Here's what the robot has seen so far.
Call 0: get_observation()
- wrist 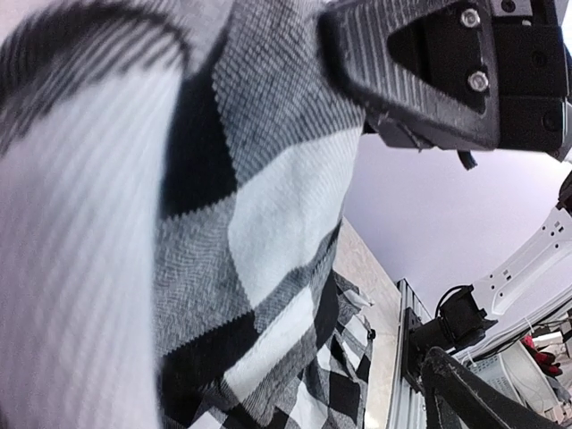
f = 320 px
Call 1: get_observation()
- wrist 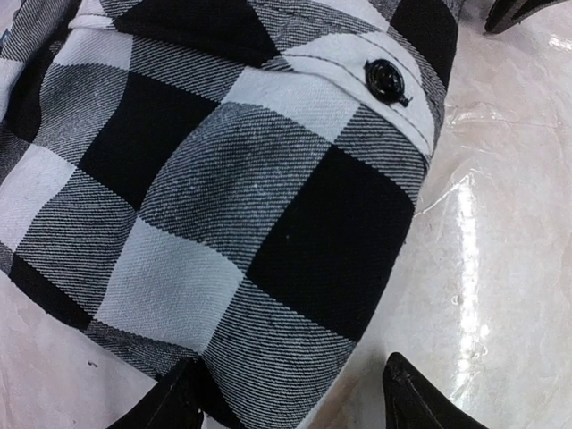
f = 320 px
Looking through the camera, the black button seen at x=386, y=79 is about 8 cm away.
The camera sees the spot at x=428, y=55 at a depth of 9 cm.
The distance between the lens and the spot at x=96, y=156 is 9 cm.
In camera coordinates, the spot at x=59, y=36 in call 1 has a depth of 10 cm.
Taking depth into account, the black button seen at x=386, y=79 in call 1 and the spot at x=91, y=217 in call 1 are 9 cm apart.
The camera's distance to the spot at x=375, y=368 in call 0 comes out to 36 cm.
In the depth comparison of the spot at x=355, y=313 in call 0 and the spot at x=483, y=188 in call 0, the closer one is the spot at x=355, y=313 in call 0.
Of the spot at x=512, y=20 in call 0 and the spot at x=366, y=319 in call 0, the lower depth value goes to the spot at x=512, y=20 in call 0.
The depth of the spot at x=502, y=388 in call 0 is 61 cm.
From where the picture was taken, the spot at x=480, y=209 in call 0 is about 59 cm away.
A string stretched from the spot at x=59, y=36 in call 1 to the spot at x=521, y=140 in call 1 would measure 21 cm.
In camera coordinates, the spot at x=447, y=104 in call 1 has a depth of 12 cm.
